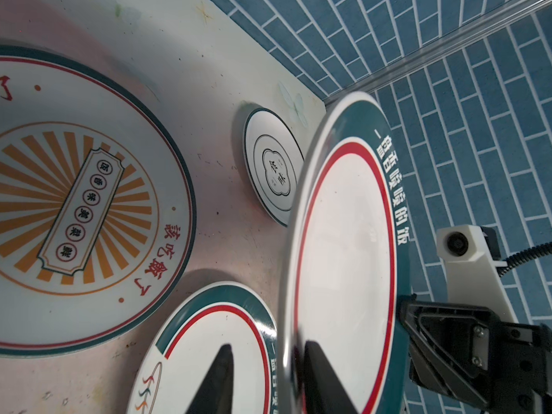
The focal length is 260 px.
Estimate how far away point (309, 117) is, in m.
0.617
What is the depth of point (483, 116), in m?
0.605
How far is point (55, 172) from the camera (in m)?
0.175
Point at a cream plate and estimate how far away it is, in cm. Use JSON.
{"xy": [224, 314], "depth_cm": 26.2}
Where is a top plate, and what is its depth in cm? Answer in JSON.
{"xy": [51, 211], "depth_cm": 16.8}
